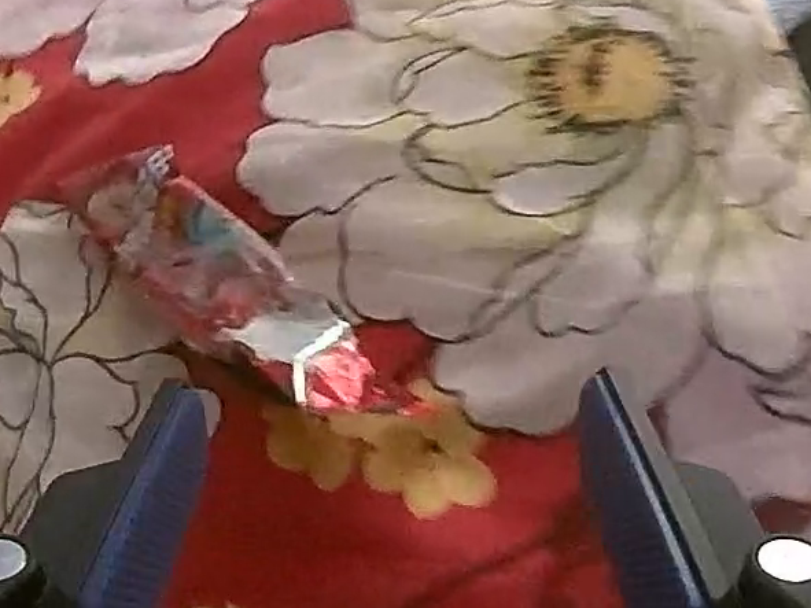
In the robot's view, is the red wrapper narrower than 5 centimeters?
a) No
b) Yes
b)
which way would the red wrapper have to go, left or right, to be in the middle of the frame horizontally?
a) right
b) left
a)
